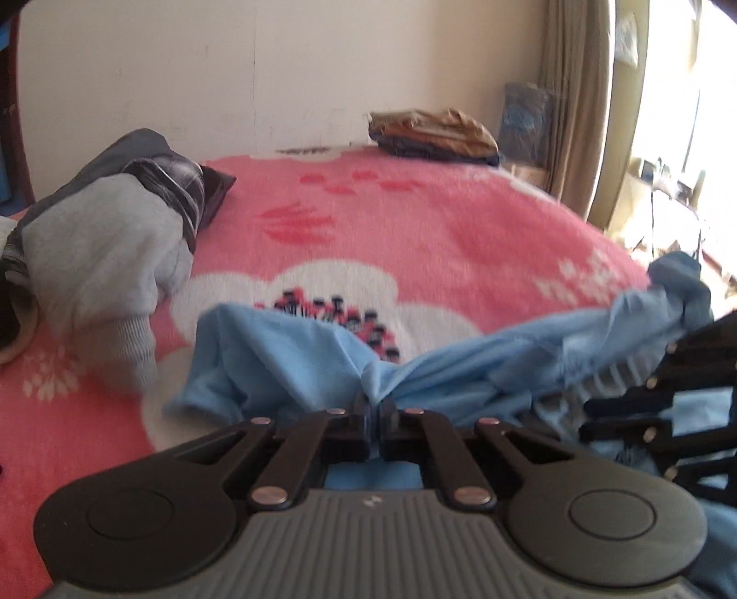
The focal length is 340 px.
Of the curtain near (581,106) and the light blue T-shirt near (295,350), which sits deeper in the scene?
The more distant is the curtain.
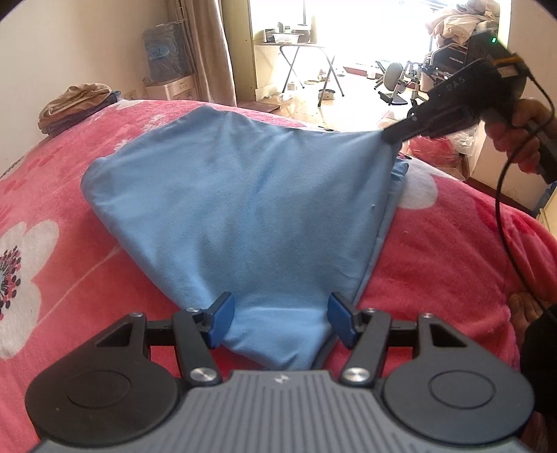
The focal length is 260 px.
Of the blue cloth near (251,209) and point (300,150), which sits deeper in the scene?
The more distant is point (300,150).
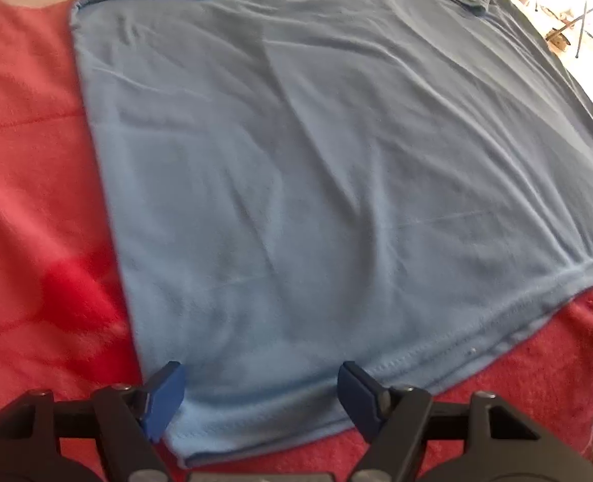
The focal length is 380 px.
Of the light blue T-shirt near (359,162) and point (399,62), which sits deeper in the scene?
The more distant is point (399,62).
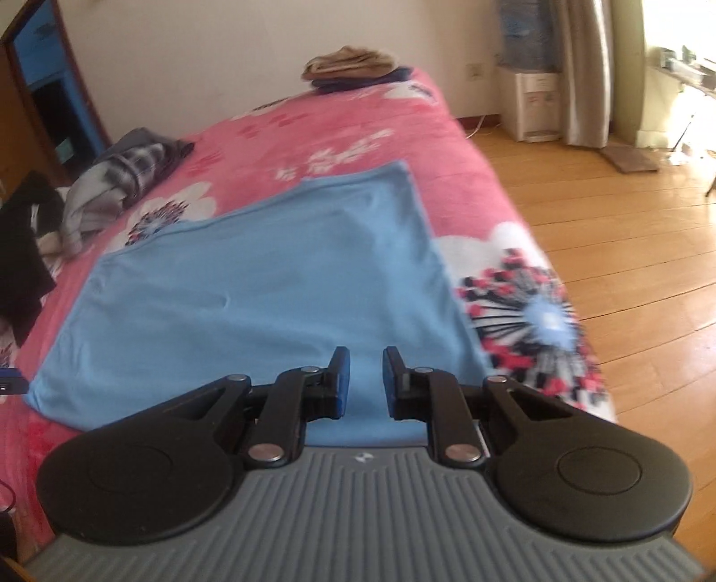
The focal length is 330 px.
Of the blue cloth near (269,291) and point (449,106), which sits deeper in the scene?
The more distant is point (449,106).
